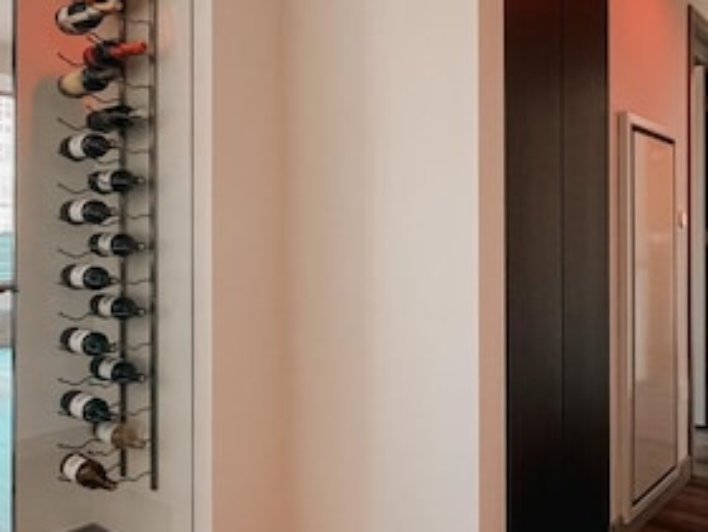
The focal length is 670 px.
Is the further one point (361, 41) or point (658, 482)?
point (658, 482)

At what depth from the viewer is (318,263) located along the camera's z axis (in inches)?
85.5

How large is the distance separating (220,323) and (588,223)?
1.31m

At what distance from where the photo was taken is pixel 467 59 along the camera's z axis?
1747 millimetres

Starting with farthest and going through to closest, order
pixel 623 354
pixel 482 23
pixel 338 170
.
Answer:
pixel 623 354
pixel 338 170
pixel 482 23

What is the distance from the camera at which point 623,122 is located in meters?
2.52

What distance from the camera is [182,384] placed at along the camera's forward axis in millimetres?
2172

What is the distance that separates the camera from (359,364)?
6.76 feet

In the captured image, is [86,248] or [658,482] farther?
[658,482]

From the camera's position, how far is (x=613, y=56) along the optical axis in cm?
250

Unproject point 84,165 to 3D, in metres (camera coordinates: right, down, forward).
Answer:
(-0.84, -0.33, 2.18)

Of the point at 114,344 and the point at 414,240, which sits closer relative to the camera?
the point at 414,240

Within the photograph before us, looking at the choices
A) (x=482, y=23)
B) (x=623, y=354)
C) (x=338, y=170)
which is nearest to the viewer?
(x=482, y=23)

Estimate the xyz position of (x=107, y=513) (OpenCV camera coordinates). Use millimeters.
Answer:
(-832, 840, 2407)

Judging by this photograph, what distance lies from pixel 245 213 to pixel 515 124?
89 centimetres

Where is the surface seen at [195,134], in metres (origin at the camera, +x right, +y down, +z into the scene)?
(-0.48, -0.41, 2.10)

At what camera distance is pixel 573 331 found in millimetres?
2229

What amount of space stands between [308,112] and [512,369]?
1.04 meters

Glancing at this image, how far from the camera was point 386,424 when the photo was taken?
6.52 ft

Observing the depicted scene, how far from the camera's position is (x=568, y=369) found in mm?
2202

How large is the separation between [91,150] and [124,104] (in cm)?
20

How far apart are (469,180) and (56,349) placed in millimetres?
1374

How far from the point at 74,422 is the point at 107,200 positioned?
2.35 feet
